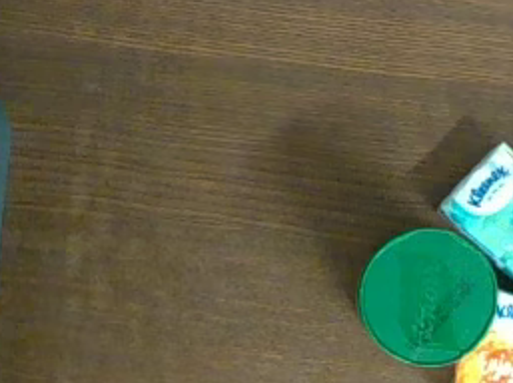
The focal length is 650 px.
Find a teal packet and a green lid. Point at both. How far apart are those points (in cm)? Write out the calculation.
Teal packet: at (506, 208), depth: about 36.0 cm
Green lid: at (430, 288), depth: about 31.0 cm
Gap in the image plane: about 6.6 cm
Depth gap = 36.0 - 31.0 = 5.0 cm
Distance = sqrt(gap in the image plane^2 + depth gap^2) = sqrt(6.6^2 + 5.0^2) = 8.3 cm
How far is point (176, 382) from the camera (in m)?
0.395
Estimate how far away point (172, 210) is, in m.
0.398
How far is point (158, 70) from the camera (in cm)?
40.0
